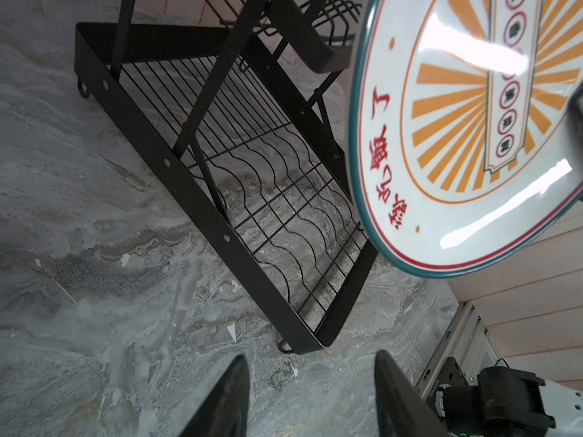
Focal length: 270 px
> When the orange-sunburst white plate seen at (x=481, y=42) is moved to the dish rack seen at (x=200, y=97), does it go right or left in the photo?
left
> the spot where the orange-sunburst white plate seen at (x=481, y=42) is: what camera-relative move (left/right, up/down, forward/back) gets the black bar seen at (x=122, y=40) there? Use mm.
right 245 mm, then down 75 mm, then back 124 mm
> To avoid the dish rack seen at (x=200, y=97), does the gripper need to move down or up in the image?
down
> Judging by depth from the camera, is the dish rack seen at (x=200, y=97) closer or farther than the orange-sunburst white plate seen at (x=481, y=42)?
farther
